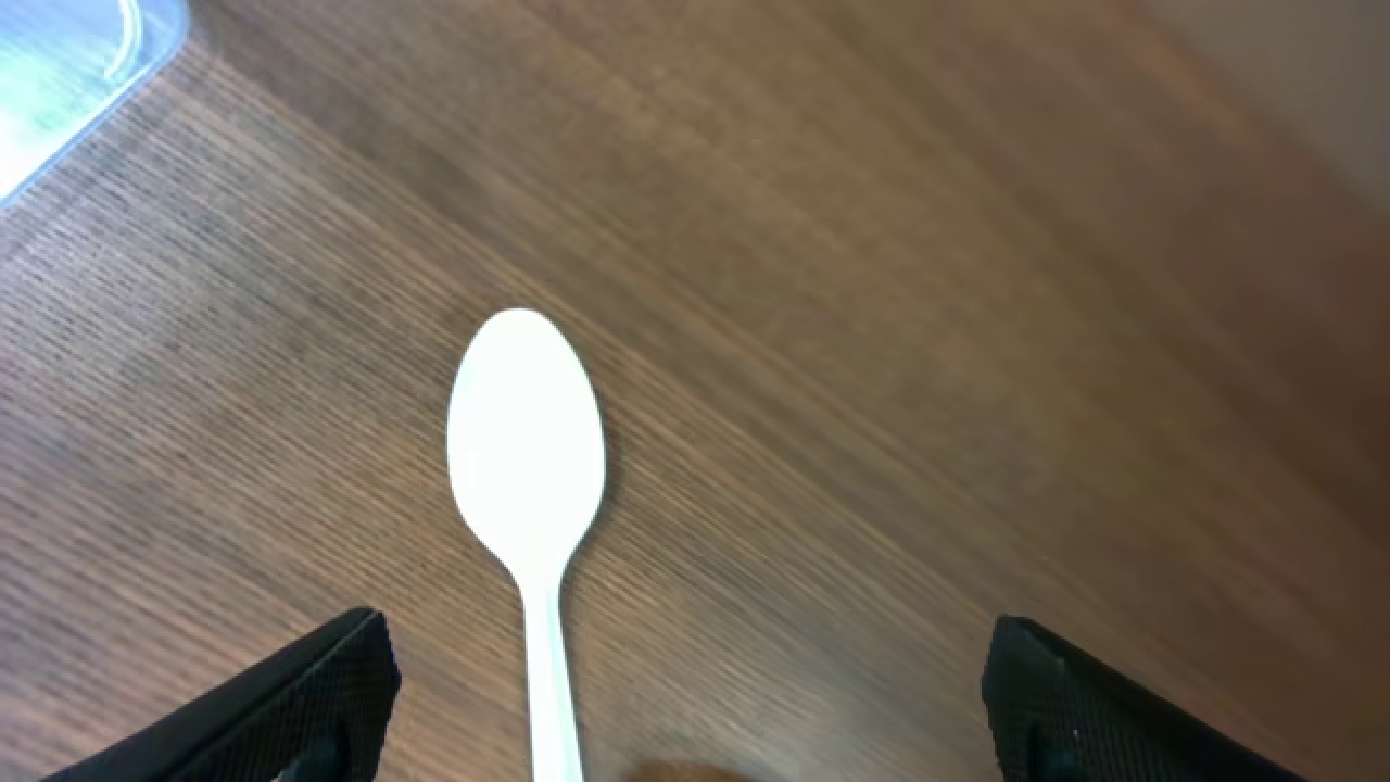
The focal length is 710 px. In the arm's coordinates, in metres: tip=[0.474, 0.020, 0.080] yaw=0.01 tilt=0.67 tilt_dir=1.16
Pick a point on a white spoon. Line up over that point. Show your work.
White spoon: at (524, 409)
Spot straight below the gripper: (578, 583)
Gap right in the picture ≈ -0.016 m
Gap up in the picture ≈ 0.044 m
Picture right, in the arm's axes = (cos(yaw), sin(yaw)) = (cos(0.01), sin(0.01)) = (1.000, 0.010)
Picture up, in the arm's axes = (-sin(yaw), cos(yaw)) = (-0.010, 1.000)
Move = gap right · picture right + gap up · picture up = -0.016 · (1.000, 0.010) + 0.044 · (-0.010, 1.000) = (-0.016, 0.044) m
Target = tip + move = (0.474, 0.020) + (-0.016, 0.044) = (0.458, 0.064) m
Distance to move = √((-0.016)² + 0.044²) = 0.047 m
Lined up before moving (within 0.02 m)? 0.047 ≥ 0.02, so no
